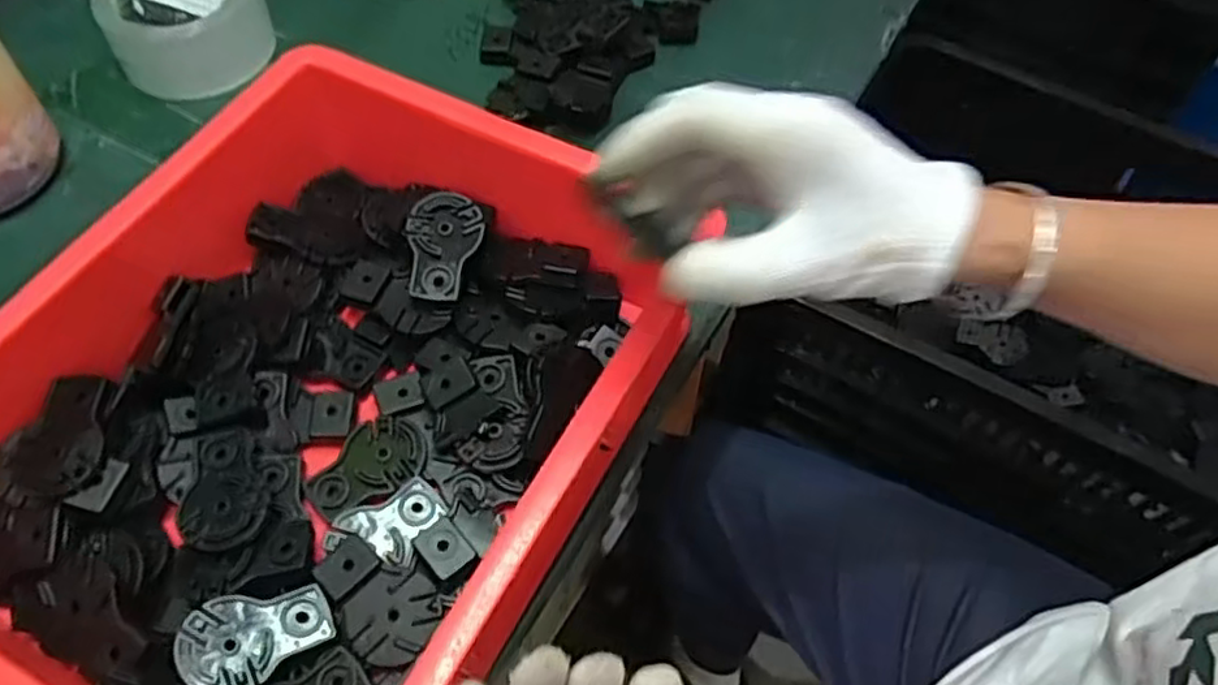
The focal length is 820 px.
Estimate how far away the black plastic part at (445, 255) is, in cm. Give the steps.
Edges: (445, 191), (445, 307)
Physical size ~ 6.5 cm
Apparent size = 307 - 191 = 116 px
Distance = focal length * physical size / apparent size = 820 * 6.5 / 116 = 45.9 cm
